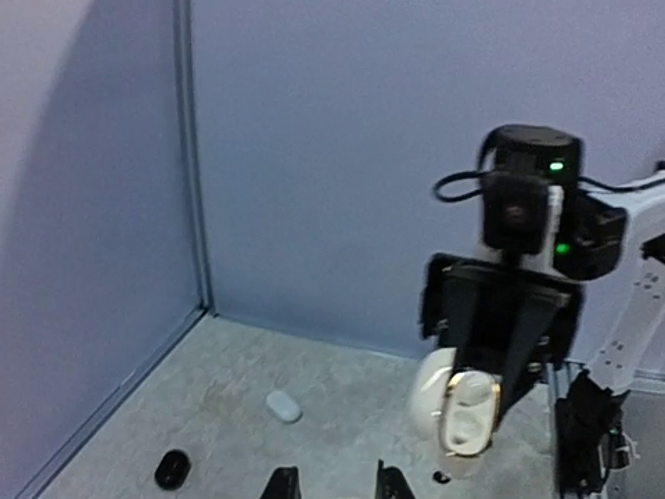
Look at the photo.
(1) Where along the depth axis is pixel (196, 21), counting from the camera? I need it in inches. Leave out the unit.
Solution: 30.3
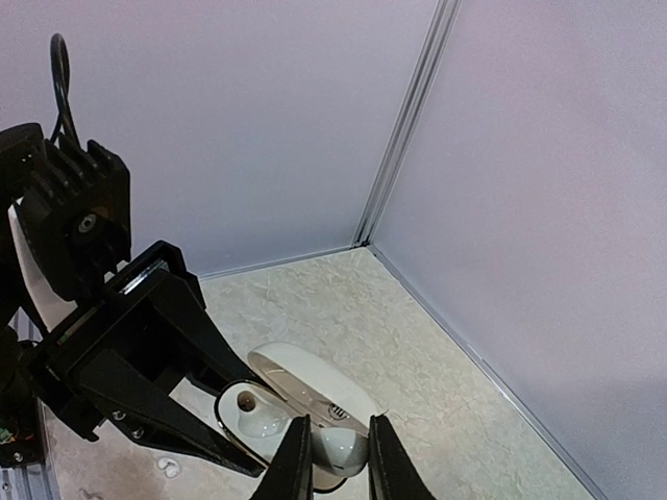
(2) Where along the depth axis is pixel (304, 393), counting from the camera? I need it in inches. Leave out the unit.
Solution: 4.4
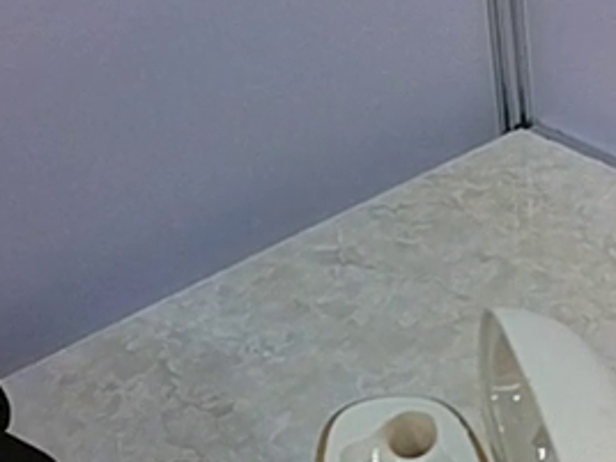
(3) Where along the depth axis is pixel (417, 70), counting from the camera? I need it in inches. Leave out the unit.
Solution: 33.4
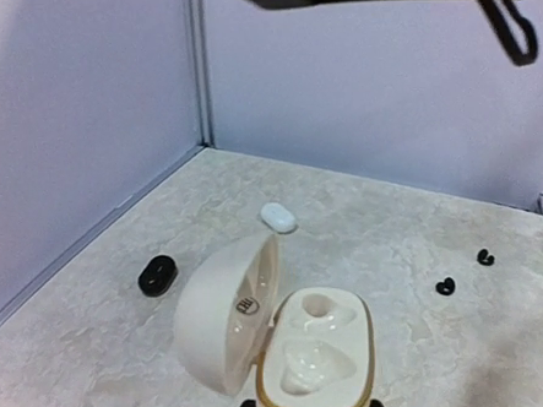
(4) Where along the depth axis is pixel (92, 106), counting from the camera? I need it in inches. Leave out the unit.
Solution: 24.8
